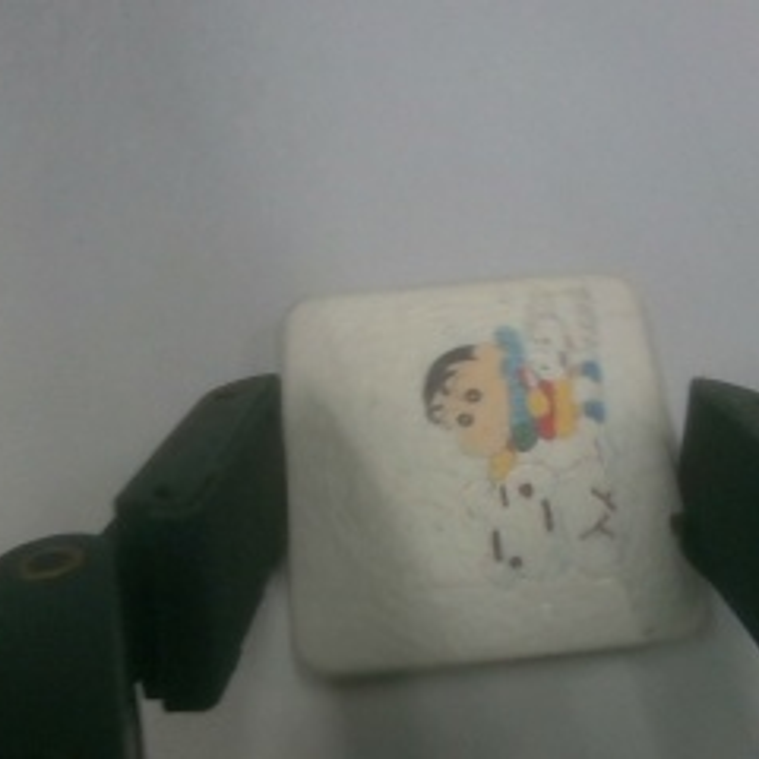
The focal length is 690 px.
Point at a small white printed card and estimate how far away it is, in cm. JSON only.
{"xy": [479, 434], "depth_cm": 10.4}
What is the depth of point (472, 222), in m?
0.121
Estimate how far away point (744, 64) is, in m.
0.133
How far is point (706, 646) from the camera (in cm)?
9.9
